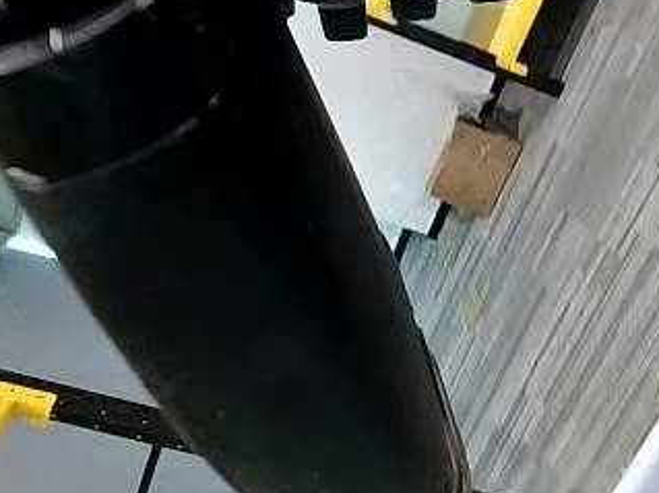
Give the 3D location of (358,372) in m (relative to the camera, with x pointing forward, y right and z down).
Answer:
(0.092, 0.004, 0.018)

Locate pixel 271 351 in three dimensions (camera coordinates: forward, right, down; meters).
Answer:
(0.085, -0.008, 0.014)

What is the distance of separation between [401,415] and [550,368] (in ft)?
5.058

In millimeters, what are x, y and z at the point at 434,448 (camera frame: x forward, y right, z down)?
(114, 19, 36)

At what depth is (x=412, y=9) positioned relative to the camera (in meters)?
0.132

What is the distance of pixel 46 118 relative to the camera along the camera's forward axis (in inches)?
2.53

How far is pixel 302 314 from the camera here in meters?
0.082

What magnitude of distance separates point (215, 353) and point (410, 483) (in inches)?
1.92

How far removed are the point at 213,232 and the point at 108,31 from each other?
0.082ft

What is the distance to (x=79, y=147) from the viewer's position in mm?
66

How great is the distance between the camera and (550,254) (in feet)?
5.267

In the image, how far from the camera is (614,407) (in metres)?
1.297

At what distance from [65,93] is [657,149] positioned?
1433mm

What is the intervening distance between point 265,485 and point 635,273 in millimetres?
1370

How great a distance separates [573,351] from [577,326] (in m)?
0.058

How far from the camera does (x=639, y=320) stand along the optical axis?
1264 millimetres

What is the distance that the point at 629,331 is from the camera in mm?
1287

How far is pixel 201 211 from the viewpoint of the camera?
0.234 feet
